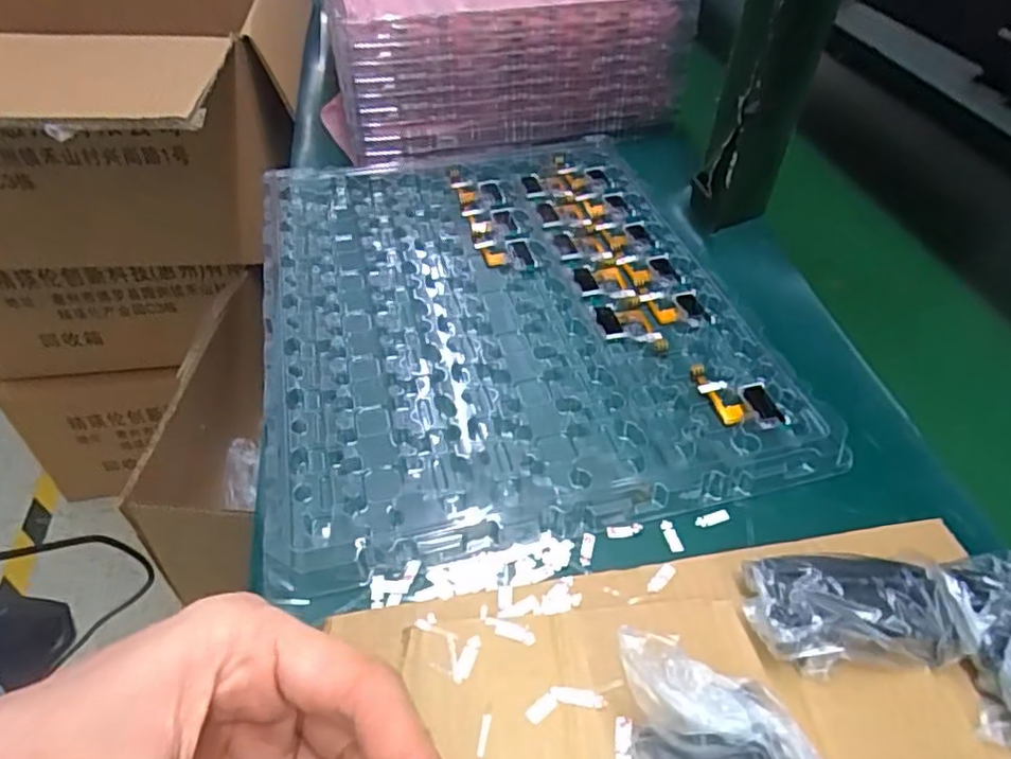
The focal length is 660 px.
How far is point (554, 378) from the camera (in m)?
0.426
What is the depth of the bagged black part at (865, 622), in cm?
27.6
